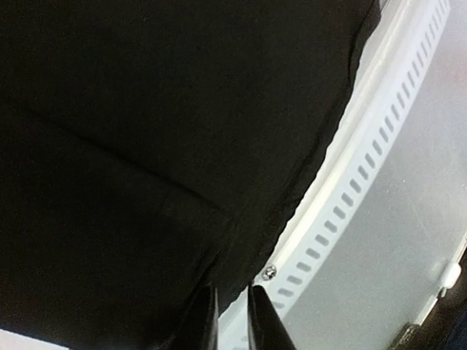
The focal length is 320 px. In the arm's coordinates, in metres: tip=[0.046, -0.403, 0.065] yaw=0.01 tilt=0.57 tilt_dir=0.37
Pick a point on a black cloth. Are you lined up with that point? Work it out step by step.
Black cloth: at (138, 64)
Where the gripper would land: (176, 234)
Offset right in the picture ≈ -0.010 m
Offset up in the picture ≈ 0.072 m
Picture right, in the arm's axes = (cos(yaw), sin(yaw)) = (cos(0.01), sin(0.01)) = (1.000, 0.010)
Picture up, in the arm's axes = (-sin(yaw), cos(yaw)) = (-0.010, 1.000)
Move = offset right * picture right + offset up * picture up = -0.010 * (1.000, 0.010) + 0.072 * (-0.010, 1.000) = (-0.011, 0.072) m
New position = tip + move = (0.046, -0.403) + (-0.011, 0.072) = (0.035, -0.331) m
Distance to move = sqrt((-0.011)^2 + 0.072^2) = 0.073 m
Lined up (within 0.02 m)? 0.073 >= 0.02, so no
